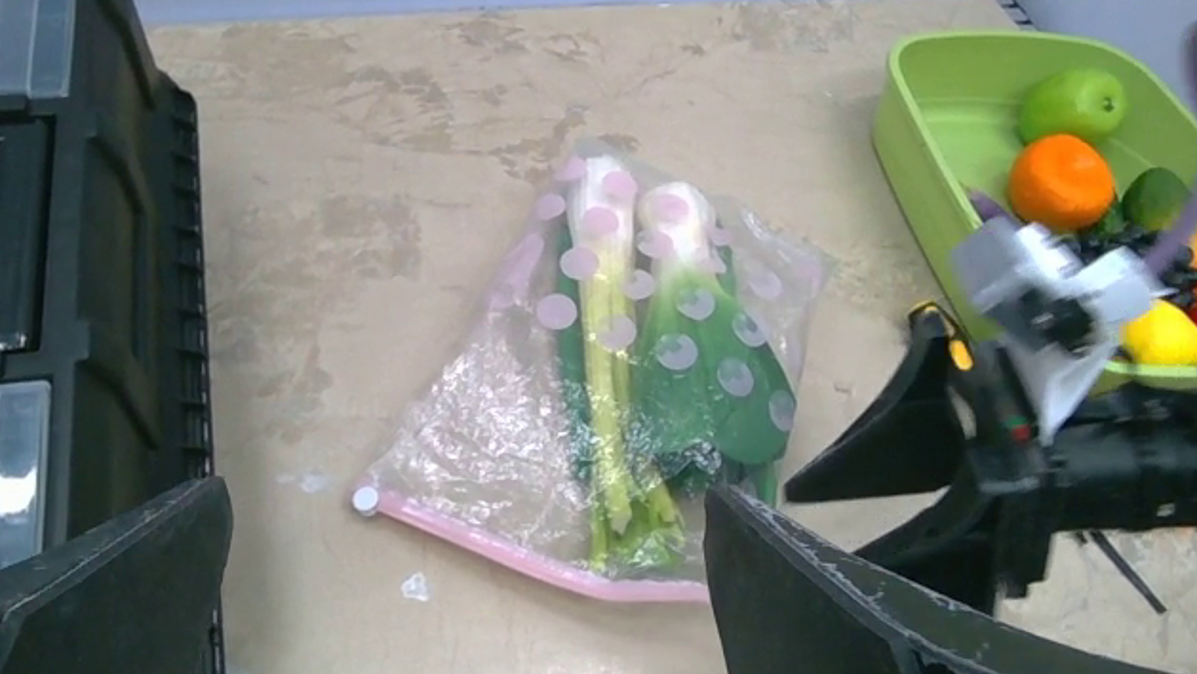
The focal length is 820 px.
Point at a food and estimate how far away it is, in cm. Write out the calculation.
Position in the image: (1074, 103)
Endpoints: (1071, 71), (1072, 134)
Size in the image = sqrt((1072 - 1071)^2 + (134 - 71)^2) = 63 px
Physical size: about 5.7 cm
Depth = focal length * physical size / size in the image = 820 * 5.7 / 63 = 74.2 cm
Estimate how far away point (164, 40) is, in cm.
69.5
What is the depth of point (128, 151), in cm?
39.6
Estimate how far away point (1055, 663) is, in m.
0.072
